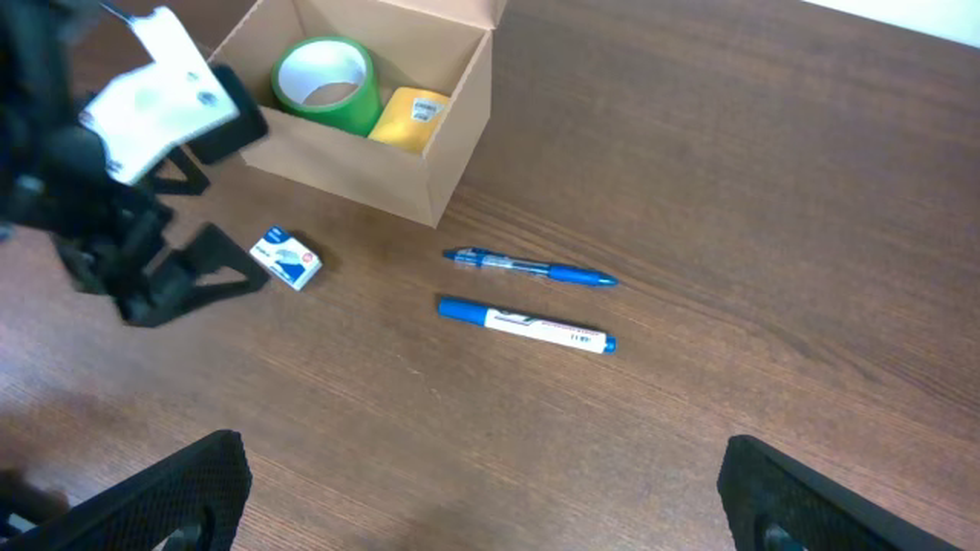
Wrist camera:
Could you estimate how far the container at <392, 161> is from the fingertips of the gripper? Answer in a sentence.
It's 11.8 inches.
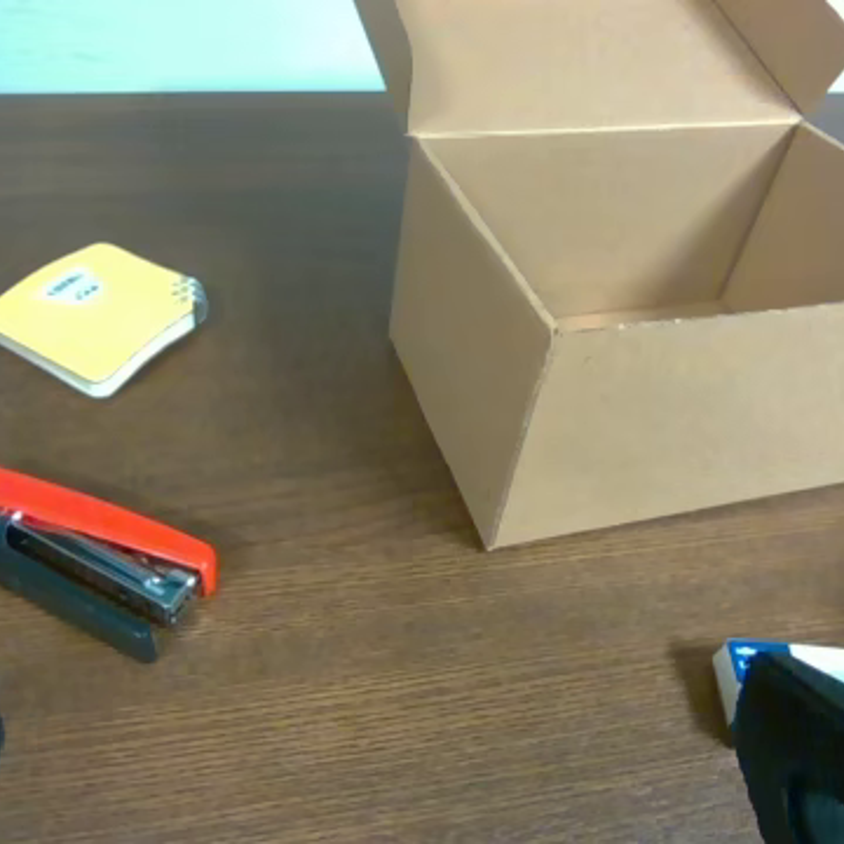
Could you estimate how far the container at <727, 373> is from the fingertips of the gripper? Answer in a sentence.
It's 7.8 inches.
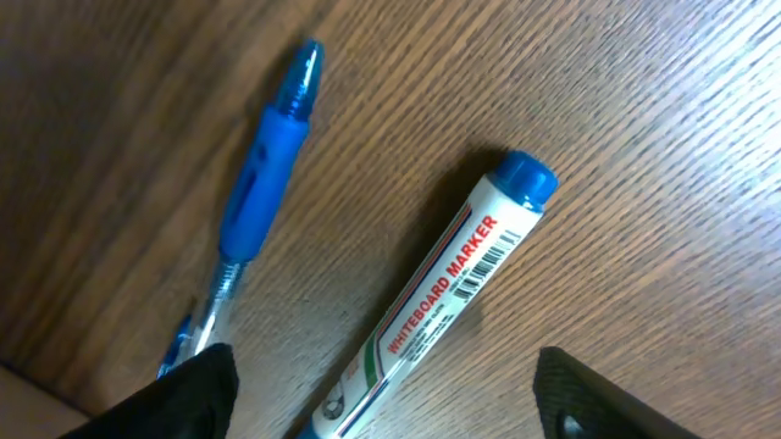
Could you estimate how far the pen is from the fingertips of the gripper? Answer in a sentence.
It's 2.0 inches.
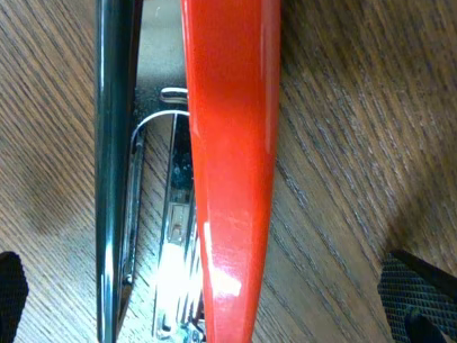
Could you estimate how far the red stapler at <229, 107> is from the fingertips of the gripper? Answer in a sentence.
It's 2.0 inches.
